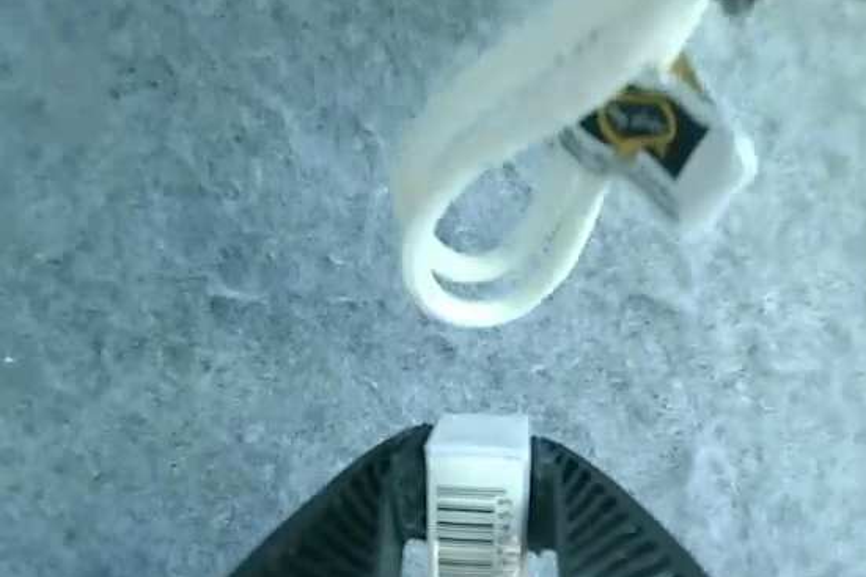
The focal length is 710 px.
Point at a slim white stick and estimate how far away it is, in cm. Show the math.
Pixel: (473, 555)
Edges: (431, 555), (525, 555)
Apparent size = 525 − 431 = 94 px
Physical size ≈ 1.5 cm
Depth = focal length × physical size / apparent size = 710 × 1.5 / 94 = 11.3 cm
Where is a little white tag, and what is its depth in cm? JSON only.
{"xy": [660, 139], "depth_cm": 9.8}
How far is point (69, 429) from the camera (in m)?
0.18
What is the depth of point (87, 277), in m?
0.18
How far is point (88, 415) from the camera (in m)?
0.18
